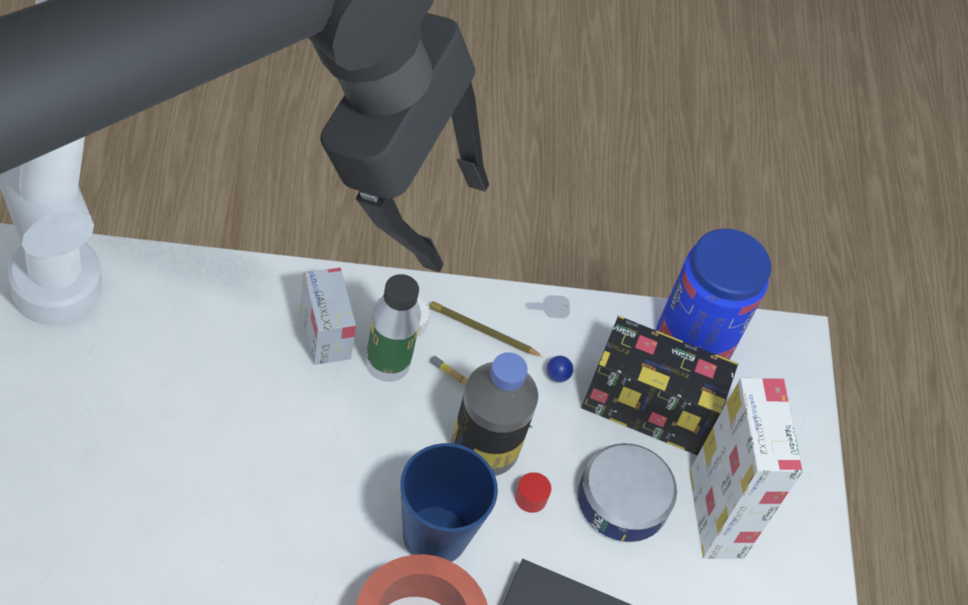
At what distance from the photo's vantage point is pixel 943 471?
236.4cm

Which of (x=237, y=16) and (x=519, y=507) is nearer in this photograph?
(x=237, y=16)

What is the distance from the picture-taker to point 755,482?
4.311ft

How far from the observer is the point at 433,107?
3.390 ft

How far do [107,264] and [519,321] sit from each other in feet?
1.28

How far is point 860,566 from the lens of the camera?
7.405ft

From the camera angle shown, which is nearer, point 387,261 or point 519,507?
point 519,507

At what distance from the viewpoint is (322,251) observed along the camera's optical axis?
95.05 inches

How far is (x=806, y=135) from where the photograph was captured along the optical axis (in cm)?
268.9

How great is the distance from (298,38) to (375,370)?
0.64 metres

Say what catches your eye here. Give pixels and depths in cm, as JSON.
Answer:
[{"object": "box", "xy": [745, 468], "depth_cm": 132.7}]

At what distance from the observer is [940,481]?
2.35 m

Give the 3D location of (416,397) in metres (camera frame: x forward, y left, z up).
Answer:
(1.484, 0.062, -0.087)

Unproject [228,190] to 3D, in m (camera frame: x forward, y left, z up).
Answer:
(2.450, 0.389, 0.170)

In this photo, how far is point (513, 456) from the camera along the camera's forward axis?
1.43m

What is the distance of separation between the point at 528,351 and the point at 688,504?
0.21 metres

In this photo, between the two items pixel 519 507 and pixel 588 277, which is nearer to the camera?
pixel 519 507

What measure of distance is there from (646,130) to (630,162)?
7.6 centimetres
